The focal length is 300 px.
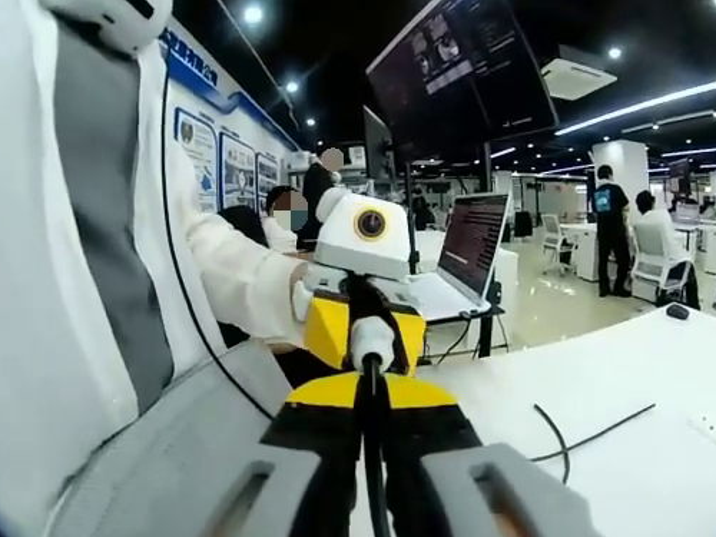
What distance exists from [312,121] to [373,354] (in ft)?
16.07

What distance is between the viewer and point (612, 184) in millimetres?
2350

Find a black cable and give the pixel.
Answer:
(371,467)

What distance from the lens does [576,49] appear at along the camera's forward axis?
72.78 inches

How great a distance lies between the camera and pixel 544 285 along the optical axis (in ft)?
11.22

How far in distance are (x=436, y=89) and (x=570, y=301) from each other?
314.3cm

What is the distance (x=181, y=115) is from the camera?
5.856 ft

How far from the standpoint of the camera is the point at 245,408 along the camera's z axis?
280mm

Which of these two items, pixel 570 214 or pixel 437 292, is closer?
pixel 437 292

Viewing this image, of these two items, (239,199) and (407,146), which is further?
(239,199)

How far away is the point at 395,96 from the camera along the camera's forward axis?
78.3cm

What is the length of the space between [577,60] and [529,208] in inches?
139.09

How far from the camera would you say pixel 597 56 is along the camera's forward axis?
6.083 feet

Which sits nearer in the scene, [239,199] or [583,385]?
[583,385]

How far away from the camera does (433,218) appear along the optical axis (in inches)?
177.38

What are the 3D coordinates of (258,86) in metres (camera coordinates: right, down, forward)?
(-1.241, -2.145, 3.007)

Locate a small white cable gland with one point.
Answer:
(368, 342)

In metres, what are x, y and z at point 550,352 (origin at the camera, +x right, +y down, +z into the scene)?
(0.469, 0.222, 0.616)

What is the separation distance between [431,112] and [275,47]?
9.578 ft
